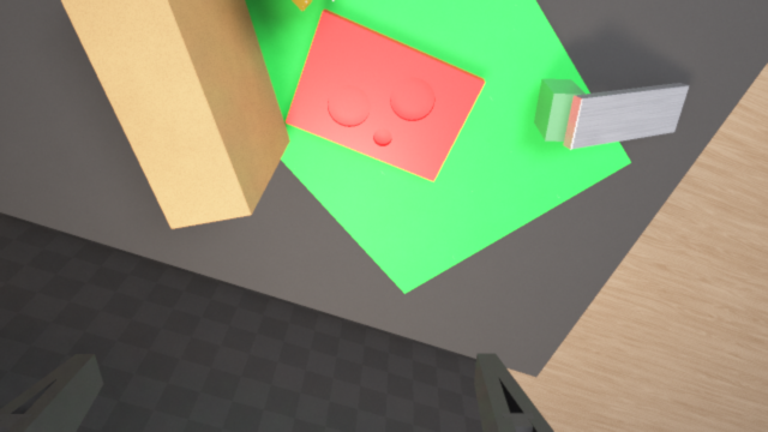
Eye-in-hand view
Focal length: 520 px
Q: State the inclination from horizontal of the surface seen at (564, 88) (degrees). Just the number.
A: 89
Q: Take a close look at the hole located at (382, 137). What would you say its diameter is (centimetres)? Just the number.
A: 2.4
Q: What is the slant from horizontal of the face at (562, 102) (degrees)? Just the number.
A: 0
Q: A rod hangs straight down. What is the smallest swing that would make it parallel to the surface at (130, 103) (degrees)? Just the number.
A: 90
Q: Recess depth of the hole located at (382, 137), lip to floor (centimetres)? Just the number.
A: 0.8
